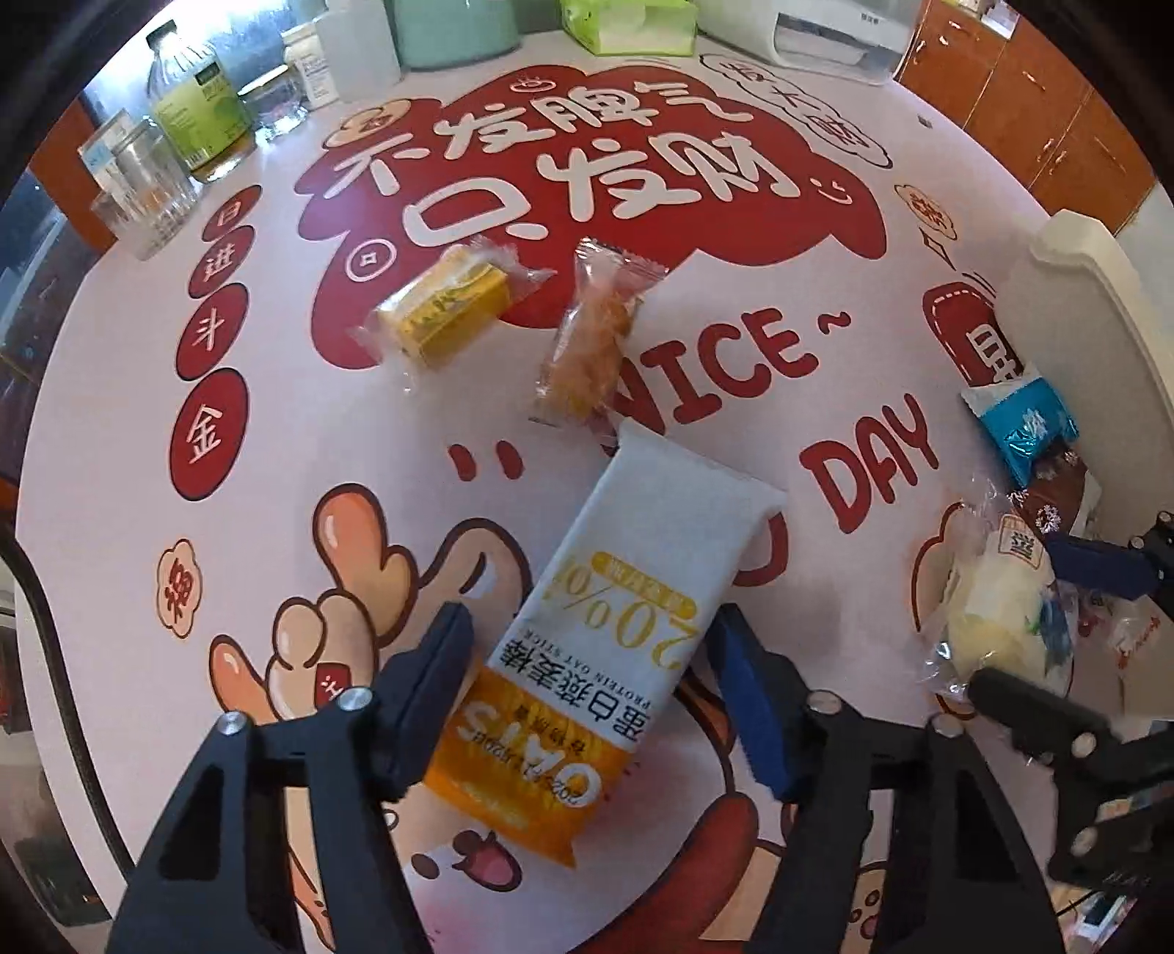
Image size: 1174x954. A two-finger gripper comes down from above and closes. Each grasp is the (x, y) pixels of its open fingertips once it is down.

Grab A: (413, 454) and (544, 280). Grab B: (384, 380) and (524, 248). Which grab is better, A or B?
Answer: B

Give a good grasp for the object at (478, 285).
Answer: [[398, 394], [514, 241]]

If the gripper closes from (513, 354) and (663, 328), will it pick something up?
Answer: Yes

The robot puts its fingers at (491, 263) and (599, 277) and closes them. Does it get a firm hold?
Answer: No

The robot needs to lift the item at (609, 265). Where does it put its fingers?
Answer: [[543, 311], [663, 333]]

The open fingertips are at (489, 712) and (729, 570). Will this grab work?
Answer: No

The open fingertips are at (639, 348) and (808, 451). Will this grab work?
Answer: No

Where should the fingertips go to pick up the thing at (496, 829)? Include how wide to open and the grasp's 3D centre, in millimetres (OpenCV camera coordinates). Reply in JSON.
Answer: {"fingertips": [[499, 579], [707, 690]], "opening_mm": 65, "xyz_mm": [5, 38, 117]}

